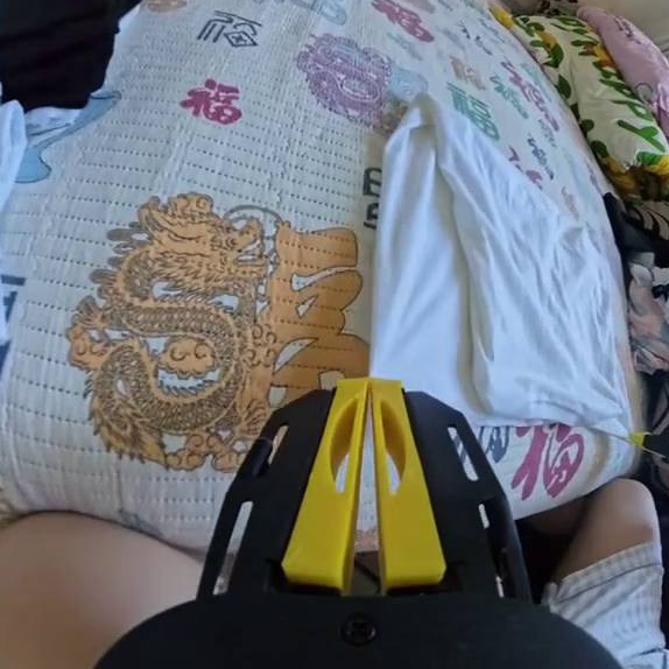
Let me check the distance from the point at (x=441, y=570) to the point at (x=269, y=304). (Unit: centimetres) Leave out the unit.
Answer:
20.0
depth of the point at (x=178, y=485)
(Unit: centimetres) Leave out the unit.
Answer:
18.0
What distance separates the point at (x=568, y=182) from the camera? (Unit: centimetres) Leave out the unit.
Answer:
57.7
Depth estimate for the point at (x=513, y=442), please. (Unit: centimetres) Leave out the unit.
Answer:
31.9
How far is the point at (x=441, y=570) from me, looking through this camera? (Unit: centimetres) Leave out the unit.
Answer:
5.3
